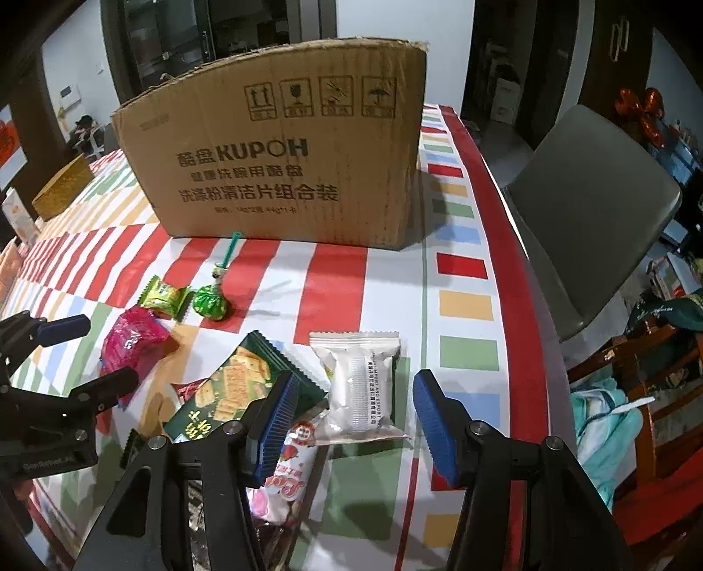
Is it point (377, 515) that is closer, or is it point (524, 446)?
point (524, 446)

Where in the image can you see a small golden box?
[64, 186]

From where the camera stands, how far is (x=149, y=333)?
0.153 metres

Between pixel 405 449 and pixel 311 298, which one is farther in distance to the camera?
pixel 311 298

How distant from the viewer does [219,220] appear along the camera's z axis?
0.202 m

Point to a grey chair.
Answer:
[593,211]

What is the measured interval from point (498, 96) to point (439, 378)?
3547mm

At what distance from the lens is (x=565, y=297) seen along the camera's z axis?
47.4 centimetres

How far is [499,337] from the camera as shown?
167mm

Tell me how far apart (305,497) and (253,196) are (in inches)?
7.79

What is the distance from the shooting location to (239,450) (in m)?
0.069

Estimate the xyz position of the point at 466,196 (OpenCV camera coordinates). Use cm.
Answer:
(11.6, -11.1, 25.3)

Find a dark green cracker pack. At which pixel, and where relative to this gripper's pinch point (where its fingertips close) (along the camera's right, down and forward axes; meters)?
[237, 391], offset (-0.062, 0.009, -0.004)

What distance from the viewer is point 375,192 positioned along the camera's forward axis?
6.36 inches

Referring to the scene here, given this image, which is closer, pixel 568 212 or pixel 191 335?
pixel 191 335

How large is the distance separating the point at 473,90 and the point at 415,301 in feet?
12.837

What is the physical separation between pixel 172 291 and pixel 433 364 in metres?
0.198

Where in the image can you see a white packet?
(358,382)

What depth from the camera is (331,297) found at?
187mm

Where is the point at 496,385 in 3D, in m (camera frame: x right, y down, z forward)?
(0.089, 0.053, 0.149)

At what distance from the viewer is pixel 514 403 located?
141 millimetres
